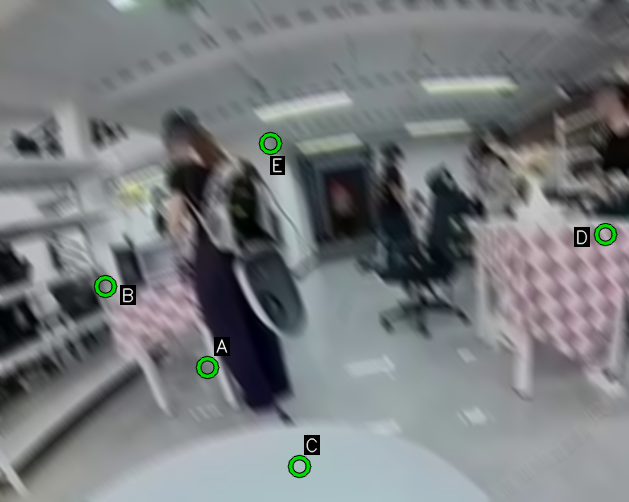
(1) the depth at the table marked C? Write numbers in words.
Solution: thirty-one centimetres
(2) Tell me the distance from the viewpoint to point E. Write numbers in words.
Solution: six hundred eight centimetres
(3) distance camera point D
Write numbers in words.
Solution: one hundred ten centimetres
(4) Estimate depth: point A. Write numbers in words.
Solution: two hundred sixty-two centimetres
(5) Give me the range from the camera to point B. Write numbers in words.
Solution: three hundred thirty-six centimetres
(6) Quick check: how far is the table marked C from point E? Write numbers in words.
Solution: six hundred fifteen centimetres
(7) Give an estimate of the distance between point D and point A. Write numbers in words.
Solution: two hundred seventy-one centimetres
